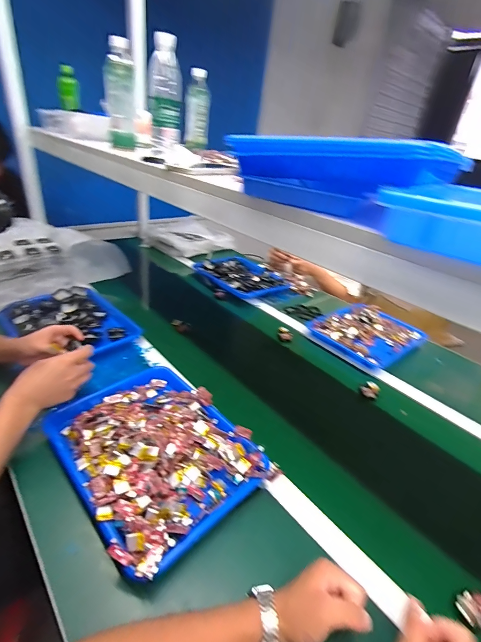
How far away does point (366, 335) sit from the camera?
0.944 m

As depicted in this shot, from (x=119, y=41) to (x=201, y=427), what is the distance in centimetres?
81.8

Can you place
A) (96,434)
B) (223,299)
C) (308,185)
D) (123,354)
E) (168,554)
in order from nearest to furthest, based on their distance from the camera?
1. (168,554)
2. (308,185)
3. (96,434)
4. (123,354)
5. (223,299)

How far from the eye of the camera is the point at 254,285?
1.118m

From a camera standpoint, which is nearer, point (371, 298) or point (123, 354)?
point (123, 354)

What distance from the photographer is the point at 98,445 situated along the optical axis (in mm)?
524

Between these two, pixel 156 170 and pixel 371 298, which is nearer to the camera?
pixel 156 170

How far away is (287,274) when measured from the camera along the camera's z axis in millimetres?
1240

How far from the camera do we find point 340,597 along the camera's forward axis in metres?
0.347

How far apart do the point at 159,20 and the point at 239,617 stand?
1.688m

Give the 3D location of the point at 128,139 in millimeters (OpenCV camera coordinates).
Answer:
(-269, -438, 785)

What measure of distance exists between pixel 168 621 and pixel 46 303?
815mm

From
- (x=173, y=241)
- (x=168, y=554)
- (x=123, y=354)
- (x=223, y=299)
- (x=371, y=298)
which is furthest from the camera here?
(x=371, y=298)

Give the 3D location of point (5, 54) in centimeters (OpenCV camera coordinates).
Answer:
(-65.8, -74.6, 91.3)

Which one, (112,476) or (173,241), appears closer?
(112,476)

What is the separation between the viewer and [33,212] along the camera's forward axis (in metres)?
1.241

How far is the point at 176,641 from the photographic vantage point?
1.043 feet

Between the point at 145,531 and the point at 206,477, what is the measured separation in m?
0.118

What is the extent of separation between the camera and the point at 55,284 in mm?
922

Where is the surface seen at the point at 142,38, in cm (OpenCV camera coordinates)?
(-33.8, -97.6, 112.6)

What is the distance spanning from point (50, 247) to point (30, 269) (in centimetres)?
8.2

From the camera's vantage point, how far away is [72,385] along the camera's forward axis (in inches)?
21.94

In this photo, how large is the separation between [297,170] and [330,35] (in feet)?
7.562
